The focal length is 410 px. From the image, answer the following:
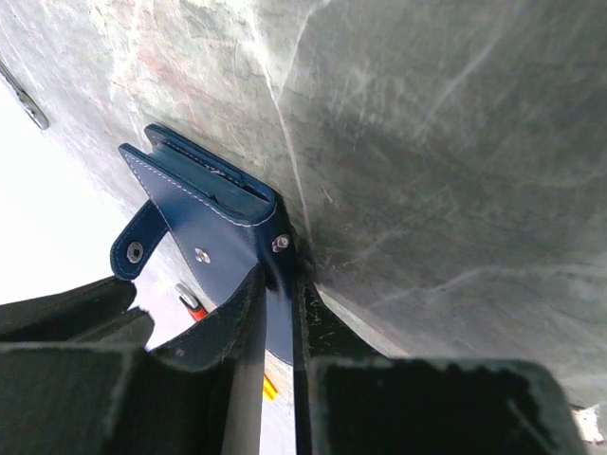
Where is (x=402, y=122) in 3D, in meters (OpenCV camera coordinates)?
(0.017, -0.018, 0.070)

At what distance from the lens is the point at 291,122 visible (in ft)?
0.31

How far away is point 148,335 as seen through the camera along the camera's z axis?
17.0 centimetres

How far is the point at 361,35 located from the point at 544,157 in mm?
32

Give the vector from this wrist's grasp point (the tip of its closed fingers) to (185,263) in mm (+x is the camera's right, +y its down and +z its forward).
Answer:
(-97, 14, 212)

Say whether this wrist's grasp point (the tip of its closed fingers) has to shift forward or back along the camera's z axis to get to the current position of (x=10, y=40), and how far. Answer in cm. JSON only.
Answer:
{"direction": "forward", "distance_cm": 12.3}

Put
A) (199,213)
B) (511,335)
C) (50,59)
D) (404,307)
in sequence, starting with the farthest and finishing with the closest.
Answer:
1. (50,59)
2. (199,213)
3. (404,307)
4. (511,335)

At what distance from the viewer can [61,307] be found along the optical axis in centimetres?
17.5

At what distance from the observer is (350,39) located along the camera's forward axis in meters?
0.07

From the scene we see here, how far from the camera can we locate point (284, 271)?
14.3 cm

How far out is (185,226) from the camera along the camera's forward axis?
0.561 ft

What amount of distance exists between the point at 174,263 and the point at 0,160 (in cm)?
36.2

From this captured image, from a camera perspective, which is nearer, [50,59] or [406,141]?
[406,141]

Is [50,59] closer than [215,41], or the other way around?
[215,41]

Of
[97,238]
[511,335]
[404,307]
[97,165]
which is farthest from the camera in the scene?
[97,238]

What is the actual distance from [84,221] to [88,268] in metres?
0.11

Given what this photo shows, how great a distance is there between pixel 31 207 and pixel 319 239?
26.21 inches

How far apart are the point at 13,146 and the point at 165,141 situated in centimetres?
54.2

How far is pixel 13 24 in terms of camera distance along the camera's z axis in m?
0.23

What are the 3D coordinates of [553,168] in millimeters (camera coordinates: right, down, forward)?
(34, -8, 55)

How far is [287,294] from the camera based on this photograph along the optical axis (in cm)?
15.2

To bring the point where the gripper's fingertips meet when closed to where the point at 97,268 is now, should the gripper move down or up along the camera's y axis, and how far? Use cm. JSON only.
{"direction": "down", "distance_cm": 6.2}

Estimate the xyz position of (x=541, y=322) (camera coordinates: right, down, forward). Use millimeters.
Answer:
(45, 18, 77)

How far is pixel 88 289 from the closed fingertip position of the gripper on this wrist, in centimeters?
9.5

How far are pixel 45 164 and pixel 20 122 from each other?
0.07 metres

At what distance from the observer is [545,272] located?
0.07 m

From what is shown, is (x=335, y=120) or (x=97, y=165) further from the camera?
(x=97, y=165)
